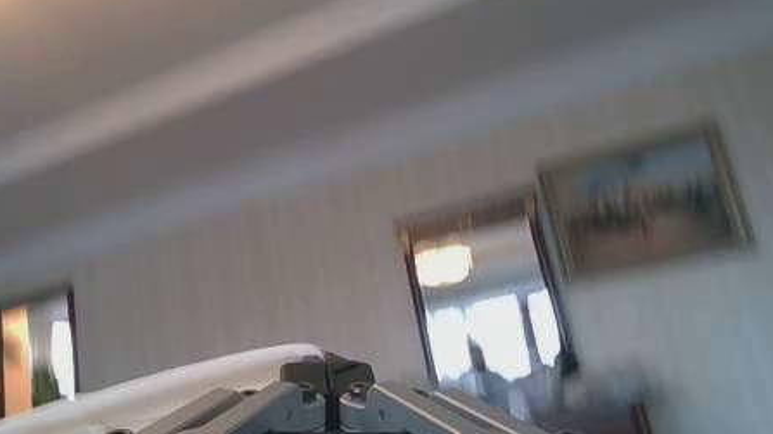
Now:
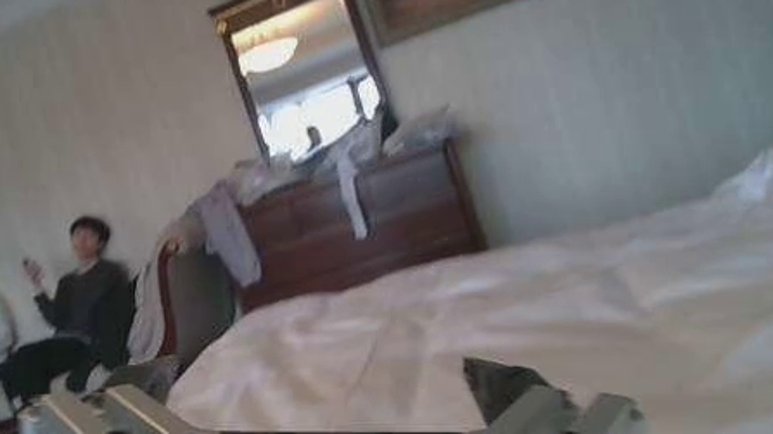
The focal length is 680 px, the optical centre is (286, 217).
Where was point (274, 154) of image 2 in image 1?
[441, 378]
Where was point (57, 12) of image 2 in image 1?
[253, 204]
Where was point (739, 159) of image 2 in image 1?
out of view
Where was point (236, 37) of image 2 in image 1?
[416, 246]
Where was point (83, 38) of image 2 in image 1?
[272, 230]
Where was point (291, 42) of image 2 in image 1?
[471, 264]
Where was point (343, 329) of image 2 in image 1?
out of view
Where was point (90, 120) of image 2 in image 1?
[263, 306]
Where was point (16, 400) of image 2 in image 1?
out of view
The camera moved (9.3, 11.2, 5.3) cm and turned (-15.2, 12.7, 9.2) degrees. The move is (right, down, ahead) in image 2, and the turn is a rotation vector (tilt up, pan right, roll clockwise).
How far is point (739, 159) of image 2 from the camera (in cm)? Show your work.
Match in image 1: out of view, so can't triangulate
Depth ≈ 303.2 cm
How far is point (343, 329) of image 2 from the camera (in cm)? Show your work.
Match in image 1: out of view, so can't triangulate
Depth ≈ 121.9 cm
